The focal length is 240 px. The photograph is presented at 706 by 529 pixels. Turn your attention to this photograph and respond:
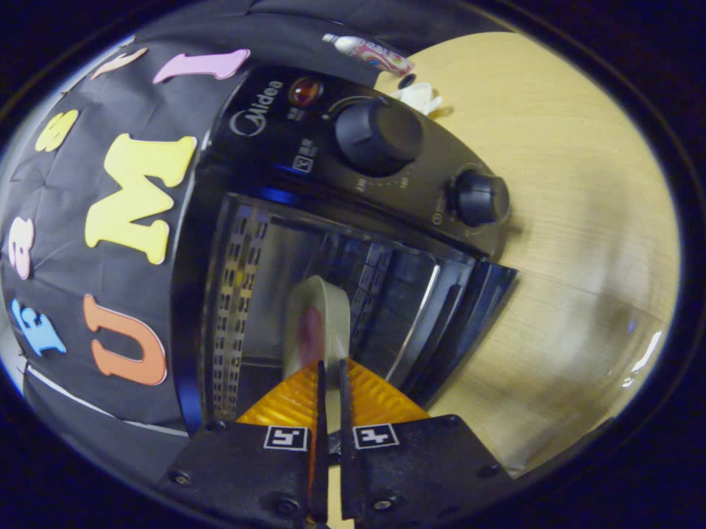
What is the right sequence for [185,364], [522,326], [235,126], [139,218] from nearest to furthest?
[235,126] → [185,364] → [522,326] → [139,218]

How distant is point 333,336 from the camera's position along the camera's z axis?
0.464 ft

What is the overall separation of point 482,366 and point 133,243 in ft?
2.234

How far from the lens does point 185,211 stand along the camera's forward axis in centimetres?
6.6

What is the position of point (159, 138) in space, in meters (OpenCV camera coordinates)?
(-0.433, -0.343, 0.323)

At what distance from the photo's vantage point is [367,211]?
9.9cm

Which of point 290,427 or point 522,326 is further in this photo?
point 522,326

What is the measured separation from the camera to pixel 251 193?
3.03 inches

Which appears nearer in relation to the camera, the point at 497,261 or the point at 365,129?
the point at 365,129

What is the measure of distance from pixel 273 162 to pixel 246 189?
1.5 cm

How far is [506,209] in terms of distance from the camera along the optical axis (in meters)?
0.112

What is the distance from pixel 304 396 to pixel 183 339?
0.208 ft

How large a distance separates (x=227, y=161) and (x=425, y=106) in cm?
30.6

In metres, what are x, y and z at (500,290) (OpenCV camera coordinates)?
(0.103, 0.019, 0.139)

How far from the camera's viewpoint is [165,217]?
41.1 centimetres

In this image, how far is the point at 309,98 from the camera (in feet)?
0.231

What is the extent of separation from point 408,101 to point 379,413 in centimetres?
41.7

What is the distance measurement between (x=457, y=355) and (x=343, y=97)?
7.69 inches

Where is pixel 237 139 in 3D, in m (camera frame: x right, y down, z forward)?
(-0.038, -0.050, 0.063)

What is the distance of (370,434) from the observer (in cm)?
6.2

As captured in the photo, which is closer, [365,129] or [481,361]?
[365,129]

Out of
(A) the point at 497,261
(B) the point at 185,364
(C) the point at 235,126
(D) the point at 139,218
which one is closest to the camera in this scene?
(C) the point at 235,126

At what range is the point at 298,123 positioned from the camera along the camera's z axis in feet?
0.235
